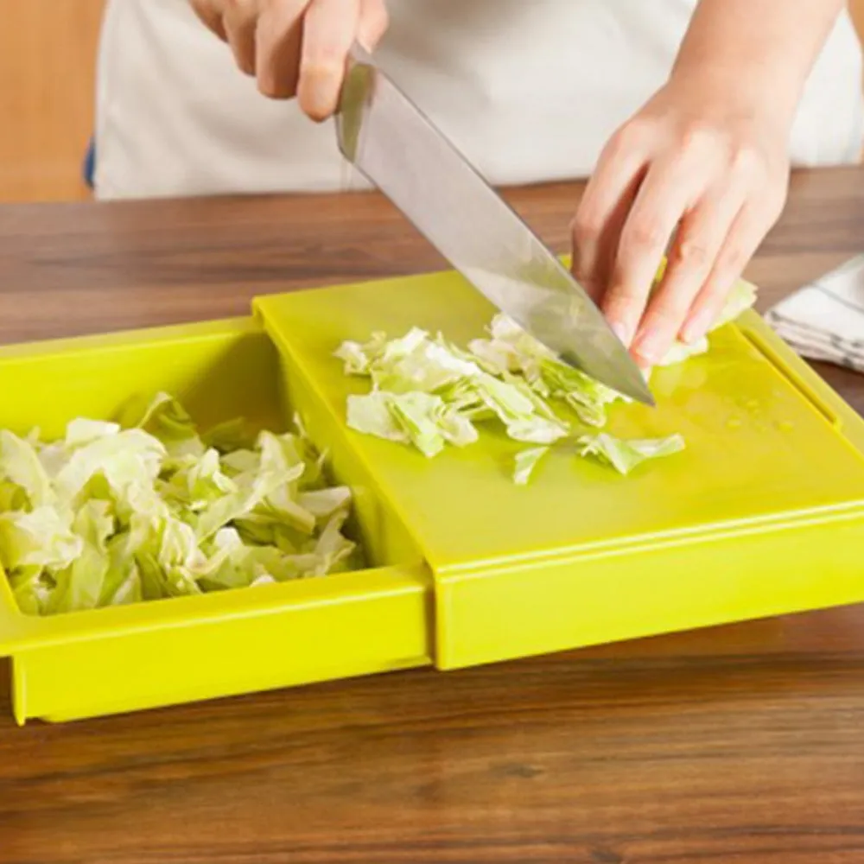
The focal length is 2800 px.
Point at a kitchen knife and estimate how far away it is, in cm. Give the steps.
Pixel: (473, 225)
Opposite edges: (344, 85), (644, 402)
Apparent size = √((644 − 344)² + (402 − 85)²) = 436 px
Actual size ≈ 19.0 cm
Distance from the camera = focal length × actual size / apparent size = 2800 × 19.0 / 436 = 122.0 cm
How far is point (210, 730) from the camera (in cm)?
111.1
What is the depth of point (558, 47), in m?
1.613
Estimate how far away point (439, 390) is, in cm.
121.0
